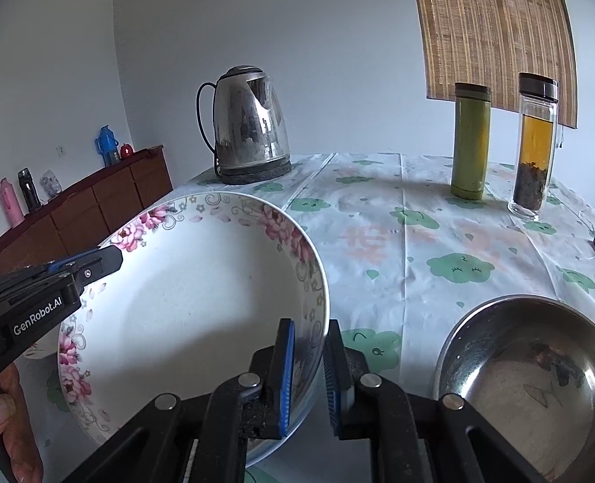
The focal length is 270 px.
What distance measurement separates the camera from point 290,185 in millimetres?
485

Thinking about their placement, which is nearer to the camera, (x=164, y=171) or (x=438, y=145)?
(x=438, y=145)

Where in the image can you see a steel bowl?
[536, 390]

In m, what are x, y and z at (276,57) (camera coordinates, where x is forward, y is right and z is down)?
(1.490, -0.145, -1.213)

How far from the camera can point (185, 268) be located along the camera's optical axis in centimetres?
18.2

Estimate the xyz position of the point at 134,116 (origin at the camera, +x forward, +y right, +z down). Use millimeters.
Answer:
(2050, -1550, -1209)

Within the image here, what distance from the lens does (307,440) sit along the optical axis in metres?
0.122

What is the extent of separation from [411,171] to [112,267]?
0.511 meters

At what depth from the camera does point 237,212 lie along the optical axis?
18.1 centimetres

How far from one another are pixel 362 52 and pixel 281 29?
0.543 metres

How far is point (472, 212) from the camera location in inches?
12.85

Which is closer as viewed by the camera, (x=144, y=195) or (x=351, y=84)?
(x=351, y=84)

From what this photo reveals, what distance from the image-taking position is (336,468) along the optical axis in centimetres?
10.5

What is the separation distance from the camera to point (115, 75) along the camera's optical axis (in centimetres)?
181.4

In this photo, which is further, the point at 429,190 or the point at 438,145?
the point at 438,145

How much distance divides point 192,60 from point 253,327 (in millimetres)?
2218

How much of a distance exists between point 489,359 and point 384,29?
177.8cm

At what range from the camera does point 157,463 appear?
1.59 inches
